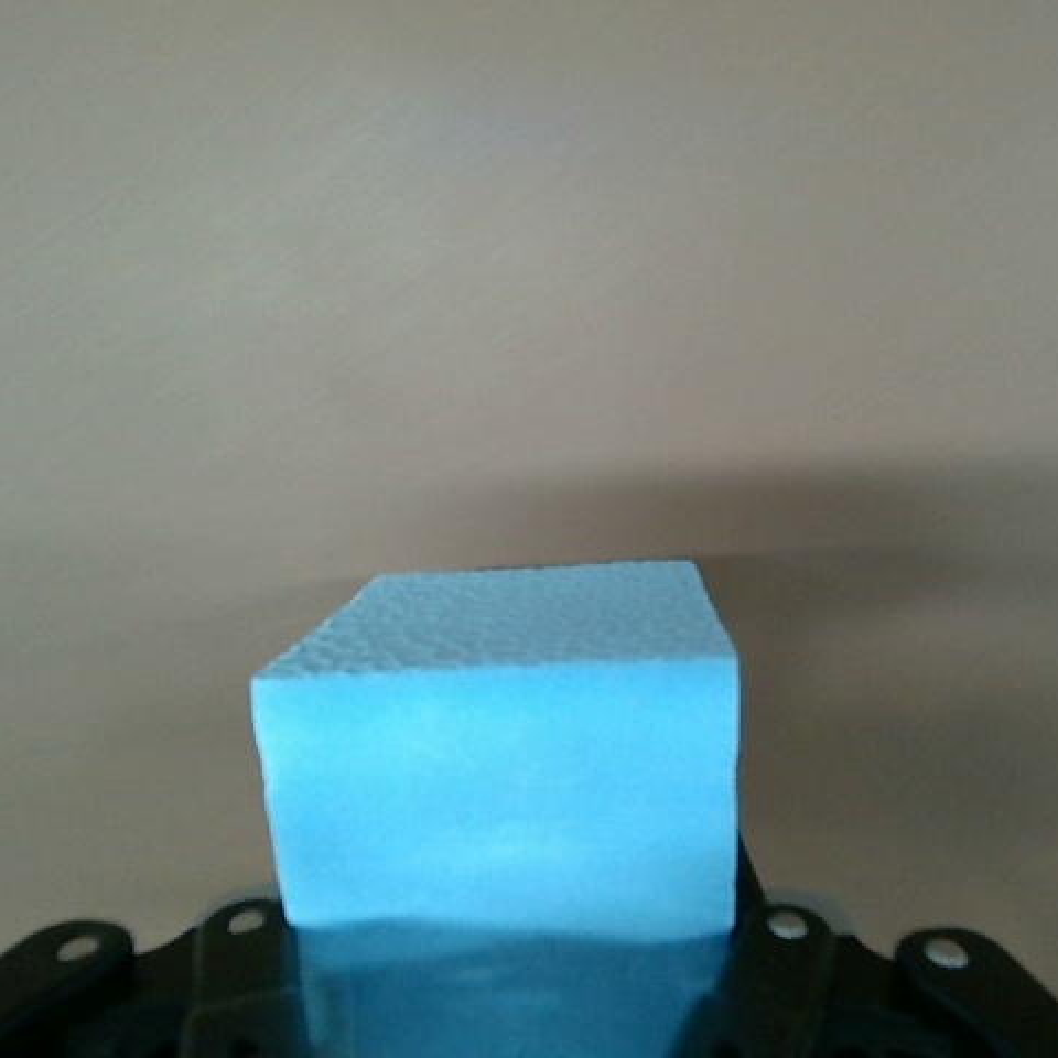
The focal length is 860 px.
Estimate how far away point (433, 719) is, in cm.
10.3
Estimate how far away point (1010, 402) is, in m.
0.175
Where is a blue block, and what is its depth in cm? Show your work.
Location: (501, 748)
Edge pixels: (261, 751), (737, 751)
Apparent size = 737 - 261 = 476 px
Actual size: about 5.8 cm
Depth = focal length * actual size / apparent size = 860 * 5.8 / 476 = 10.5 cm
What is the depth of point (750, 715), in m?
0.188
